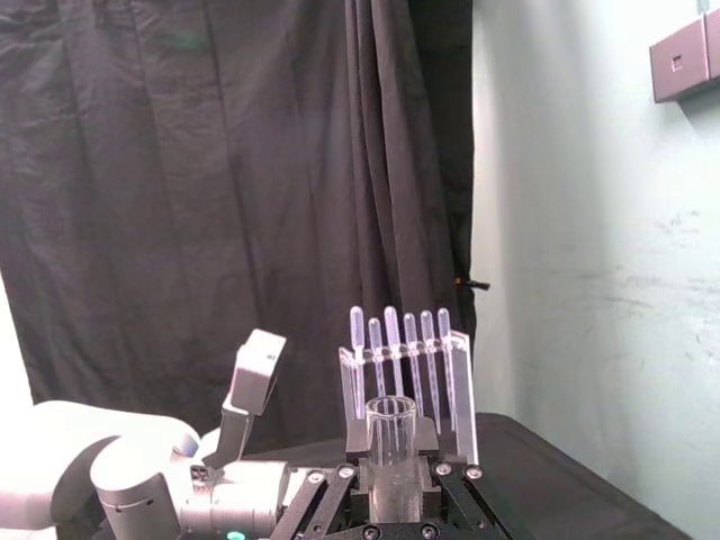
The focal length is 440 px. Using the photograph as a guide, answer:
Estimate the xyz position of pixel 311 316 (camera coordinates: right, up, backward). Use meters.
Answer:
(-0.146, -0.108, -1.217)

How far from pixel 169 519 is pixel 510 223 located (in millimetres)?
1063

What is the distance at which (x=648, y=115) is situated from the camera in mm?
730

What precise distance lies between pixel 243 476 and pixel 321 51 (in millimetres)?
1138

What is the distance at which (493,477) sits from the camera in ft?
1.868

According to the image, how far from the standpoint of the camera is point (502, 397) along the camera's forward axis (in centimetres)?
134.5

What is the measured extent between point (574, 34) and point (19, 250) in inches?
56.76

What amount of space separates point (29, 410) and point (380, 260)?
2.469 feet

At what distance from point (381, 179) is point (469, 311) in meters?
0.454

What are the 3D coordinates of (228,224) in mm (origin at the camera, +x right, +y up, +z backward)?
(-366, 143, -1196)

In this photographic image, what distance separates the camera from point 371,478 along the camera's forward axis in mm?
148

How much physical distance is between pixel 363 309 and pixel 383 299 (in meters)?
0.059

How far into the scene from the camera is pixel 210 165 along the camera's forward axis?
118.6 centimetres

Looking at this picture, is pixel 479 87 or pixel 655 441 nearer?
pixel 655 441

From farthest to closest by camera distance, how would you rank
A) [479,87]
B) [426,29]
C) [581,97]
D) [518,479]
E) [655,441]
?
1. [479,87]
2. [426,29]
3. [581,97]
4. [655,441]
5. [518,479]

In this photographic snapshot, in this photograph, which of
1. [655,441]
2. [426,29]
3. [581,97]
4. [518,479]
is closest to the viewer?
[518,479]

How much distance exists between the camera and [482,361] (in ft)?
4.781

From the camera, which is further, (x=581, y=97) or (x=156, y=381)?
(x=156, y=381)

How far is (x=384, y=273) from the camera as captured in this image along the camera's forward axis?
1046mm

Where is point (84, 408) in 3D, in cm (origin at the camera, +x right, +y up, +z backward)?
(-25.4, -12.0, -39.9)

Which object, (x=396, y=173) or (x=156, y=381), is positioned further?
(x=156, y=381)

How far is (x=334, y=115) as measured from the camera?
3.844 ft

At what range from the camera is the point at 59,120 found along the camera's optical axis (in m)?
1.170
